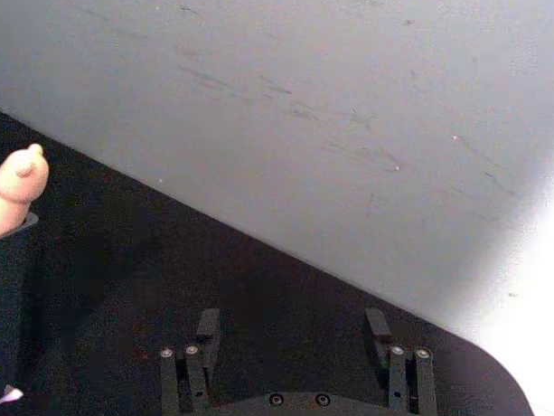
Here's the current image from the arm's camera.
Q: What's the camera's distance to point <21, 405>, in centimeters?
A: Around 20.9 cm
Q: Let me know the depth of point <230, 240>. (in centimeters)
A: Around 42.9 cm
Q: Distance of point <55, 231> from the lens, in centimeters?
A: Around 34.2 cm
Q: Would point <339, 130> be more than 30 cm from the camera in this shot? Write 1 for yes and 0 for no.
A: 1
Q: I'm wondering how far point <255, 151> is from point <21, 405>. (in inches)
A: Around 12.2 in
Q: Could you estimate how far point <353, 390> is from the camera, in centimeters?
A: Around 30.6 cm
